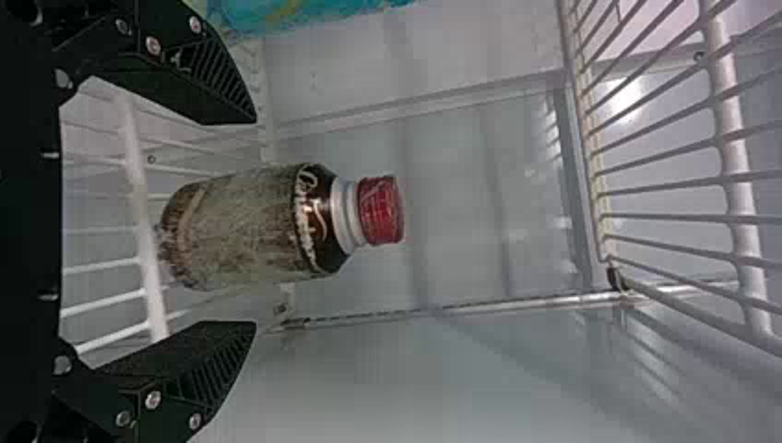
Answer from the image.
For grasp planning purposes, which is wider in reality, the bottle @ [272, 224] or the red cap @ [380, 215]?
the bottle
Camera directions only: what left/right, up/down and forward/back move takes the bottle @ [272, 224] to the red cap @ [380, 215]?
right 55 millimetres, up 5 millimetres, forward 9 millimetres
